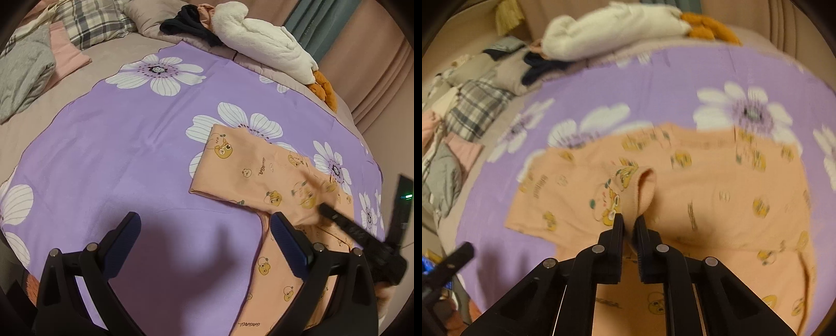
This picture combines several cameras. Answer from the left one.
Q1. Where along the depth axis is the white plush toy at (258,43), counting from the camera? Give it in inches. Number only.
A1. 15.6

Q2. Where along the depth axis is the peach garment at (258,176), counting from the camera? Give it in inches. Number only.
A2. 8.3

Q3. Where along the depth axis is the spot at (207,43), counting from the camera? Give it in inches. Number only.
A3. 18.8

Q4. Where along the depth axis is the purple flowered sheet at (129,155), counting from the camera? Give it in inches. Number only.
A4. 7.6

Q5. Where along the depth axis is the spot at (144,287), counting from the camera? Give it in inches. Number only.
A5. 4.6

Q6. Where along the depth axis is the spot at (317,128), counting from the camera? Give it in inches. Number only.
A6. 18.6

